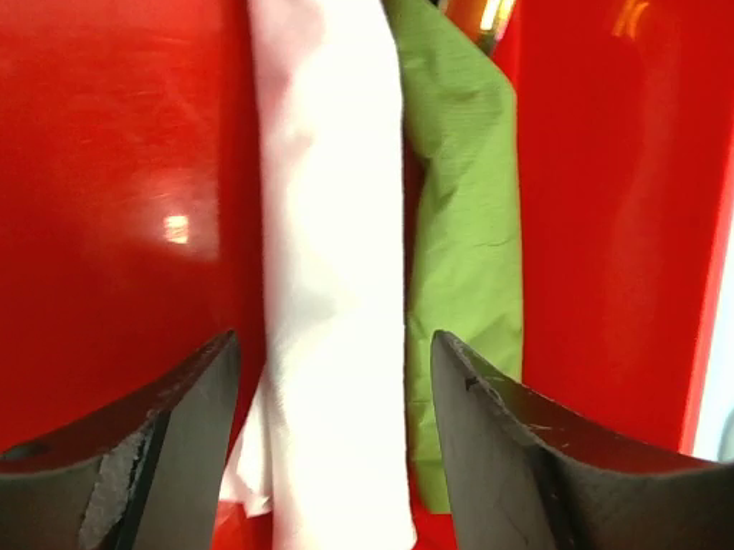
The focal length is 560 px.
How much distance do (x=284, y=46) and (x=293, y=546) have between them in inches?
5.39

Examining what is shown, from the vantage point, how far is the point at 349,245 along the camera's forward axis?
146 mm

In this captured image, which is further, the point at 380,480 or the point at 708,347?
the point at 708,347

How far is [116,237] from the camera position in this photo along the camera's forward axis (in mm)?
129

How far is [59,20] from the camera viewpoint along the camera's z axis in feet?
0.364

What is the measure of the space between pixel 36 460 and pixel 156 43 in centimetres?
9.7

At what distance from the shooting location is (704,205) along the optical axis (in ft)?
0.599

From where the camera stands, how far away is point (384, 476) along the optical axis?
6.89 inches

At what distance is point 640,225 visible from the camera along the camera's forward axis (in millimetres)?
195

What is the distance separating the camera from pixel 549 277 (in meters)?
0.217

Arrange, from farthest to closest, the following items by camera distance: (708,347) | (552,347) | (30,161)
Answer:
(552,347)
(708,347)
(30,161)

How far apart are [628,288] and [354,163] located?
0.386 ft

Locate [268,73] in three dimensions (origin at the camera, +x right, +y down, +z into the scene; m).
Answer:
(-0.024, -0.048, 0.133)

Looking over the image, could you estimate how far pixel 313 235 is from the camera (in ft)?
0.460

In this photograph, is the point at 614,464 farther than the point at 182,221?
No

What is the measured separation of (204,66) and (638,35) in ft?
0.449

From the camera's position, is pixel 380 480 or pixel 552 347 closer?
pixel 380 480

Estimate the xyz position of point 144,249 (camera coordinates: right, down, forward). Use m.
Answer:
(-0.055, -0.006, 0.134)

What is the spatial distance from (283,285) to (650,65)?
5.41 inches

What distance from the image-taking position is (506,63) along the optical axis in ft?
0.673

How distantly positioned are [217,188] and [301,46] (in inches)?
1.63

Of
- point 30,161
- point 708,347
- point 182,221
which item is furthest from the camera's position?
point 708,347

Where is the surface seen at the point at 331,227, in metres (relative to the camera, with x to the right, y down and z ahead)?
(-0.009, -0.012, 0.142)
